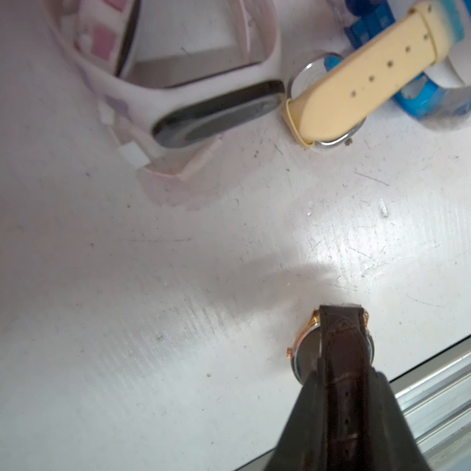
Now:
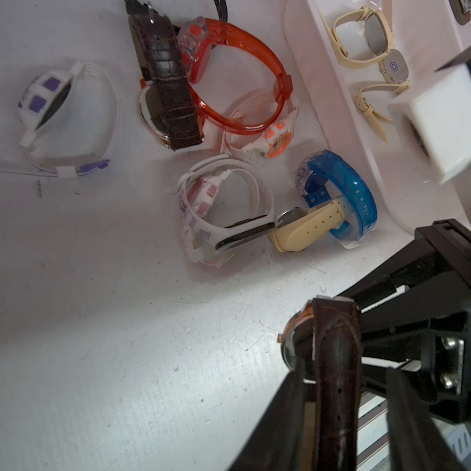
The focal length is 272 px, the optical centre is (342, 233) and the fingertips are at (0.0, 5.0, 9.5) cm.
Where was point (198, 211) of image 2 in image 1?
[95, 52]
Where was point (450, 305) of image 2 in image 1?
out of view
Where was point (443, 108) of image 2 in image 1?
out of view
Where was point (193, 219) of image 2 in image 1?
[83, 73]
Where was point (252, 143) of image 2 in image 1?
out of view
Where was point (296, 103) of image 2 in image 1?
out of view
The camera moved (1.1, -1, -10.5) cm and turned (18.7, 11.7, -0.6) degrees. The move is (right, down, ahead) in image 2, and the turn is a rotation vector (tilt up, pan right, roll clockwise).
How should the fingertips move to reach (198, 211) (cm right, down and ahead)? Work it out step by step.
Same point in image 1: (95, 52)
Lens distortion: small
With the camera's turn undone = (95, 52) rotated by (-18.7, -11.7, 0.6) degrees = (29, 133)
Parallax in x = 29 - 198 = -169 px
Pixels from centre = 29 - 342 = -313 px
Depth = (focal length × move right - pixels from centre × move ahead) / parallax = (272 × 1.1 - (-313) × (-10.5)) / (-169) = (299.2 - 3286.5) / (-169) = -2987.3 / (-169) = 17.7 cm
Right of the camera = (x - centre x) × depth / focal length = (198 - 342) × 17.7 / 272 = -9.4 cm
Down from the camera = (y - centre y) × depth / focal length = (211 - 233) × 17.7 / 272 = -1.4 cm
From the fingertips = (right, down, depth) - fingertips = (-9.4, -1.4, 17.7) - (0.0, 5.0, 9.5) = (-9.4, -6.4, 8.2) cm
Would closing now pinch that exact spot? no
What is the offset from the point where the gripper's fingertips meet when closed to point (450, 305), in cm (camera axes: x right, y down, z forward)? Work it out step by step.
Same point in image 1: out of view, so can't triangulate
Depth ≈ 11.6 cm
Right of the camera ≈ 4.6 cm
Down from the camera ≈ 2.9 cm
From the fingertips = (right, down, depth) - fingertips = (4.6, 2.9, 11.6) - (0.0, 5.0, 9.5) = (4.6, -2.1, 2.1) cm
Would closing now pinch that exact spot? no
